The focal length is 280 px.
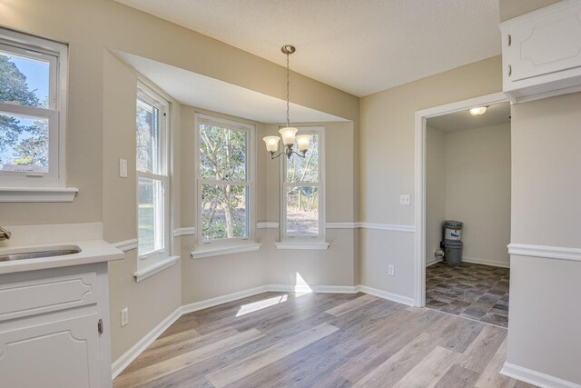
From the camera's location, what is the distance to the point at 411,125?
3.23 meters

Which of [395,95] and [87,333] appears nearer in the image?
[87,333]

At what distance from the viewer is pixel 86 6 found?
181 cm

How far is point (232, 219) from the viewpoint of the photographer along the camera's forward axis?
11.3ft

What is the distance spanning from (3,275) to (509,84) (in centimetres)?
274

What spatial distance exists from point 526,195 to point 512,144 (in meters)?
0.36

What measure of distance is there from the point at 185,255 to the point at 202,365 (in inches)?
47.2

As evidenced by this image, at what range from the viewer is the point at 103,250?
143cm

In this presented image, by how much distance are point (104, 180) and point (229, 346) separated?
5.25 feet

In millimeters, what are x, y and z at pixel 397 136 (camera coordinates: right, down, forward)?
(1280, -686, 3359)

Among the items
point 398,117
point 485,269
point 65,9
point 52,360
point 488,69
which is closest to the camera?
point 52,360

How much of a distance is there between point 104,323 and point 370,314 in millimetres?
2470

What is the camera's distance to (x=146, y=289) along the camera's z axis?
2359 mm

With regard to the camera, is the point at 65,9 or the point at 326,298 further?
the point at 326,298

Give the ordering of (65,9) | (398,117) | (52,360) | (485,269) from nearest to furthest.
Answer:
(52,360)
(65,9)
(398,117)
(485,269)

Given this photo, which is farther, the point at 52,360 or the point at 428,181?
the point at 428,181

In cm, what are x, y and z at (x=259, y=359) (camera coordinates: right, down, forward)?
(-24, 126, 214)

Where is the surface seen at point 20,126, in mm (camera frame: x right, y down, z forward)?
(-1574, -391, 1631)

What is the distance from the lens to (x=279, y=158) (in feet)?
12.1

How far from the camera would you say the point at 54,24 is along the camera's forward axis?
1687 mm

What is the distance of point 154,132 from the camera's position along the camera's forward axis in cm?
272

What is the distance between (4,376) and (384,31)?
302 cm

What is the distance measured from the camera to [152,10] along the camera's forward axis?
203 cm
